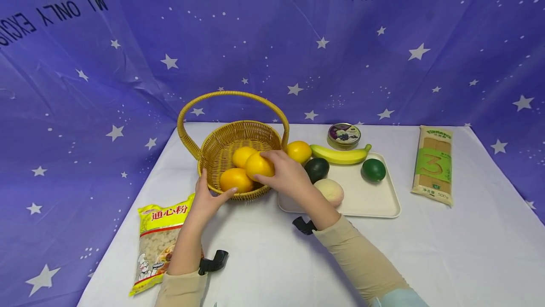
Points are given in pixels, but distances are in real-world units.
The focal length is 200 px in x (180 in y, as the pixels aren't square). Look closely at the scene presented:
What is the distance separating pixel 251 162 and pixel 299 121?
32.3 centimetres

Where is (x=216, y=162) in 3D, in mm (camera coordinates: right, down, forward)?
(-174, 29, 605)

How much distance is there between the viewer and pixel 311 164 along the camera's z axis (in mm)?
525

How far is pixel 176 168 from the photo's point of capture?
59.7cm

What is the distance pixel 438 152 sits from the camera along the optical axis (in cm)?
58.2

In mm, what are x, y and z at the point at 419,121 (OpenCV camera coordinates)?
(500, -122, 682)

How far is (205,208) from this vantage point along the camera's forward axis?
0.411 metres

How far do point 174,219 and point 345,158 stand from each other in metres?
0.470

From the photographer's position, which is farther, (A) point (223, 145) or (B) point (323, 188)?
(A) point (223, 145)

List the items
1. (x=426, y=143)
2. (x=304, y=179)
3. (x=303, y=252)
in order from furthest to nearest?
(x=426, y=143), (x=303, y=252), (x=304, y=179)

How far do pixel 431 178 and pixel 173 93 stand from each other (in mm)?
773

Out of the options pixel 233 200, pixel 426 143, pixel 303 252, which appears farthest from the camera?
pixel 426 143

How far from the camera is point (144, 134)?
1.851 ft

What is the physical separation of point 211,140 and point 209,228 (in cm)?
26.7

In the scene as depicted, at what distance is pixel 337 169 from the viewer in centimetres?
56.9

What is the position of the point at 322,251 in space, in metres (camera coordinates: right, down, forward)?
(0.109, 0.240, 0.442)

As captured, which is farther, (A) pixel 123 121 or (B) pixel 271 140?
(B) pixel 271 140

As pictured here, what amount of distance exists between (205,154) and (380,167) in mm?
477

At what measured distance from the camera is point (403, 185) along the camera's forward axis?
536 mm

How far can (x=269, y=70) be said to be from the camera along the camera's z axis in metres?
0.557

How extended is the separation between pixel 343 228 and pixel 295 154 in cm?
25.5

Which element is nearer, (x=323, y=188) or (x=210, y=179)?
(x=323, y=188)

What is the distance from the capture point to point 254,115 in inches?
26.74
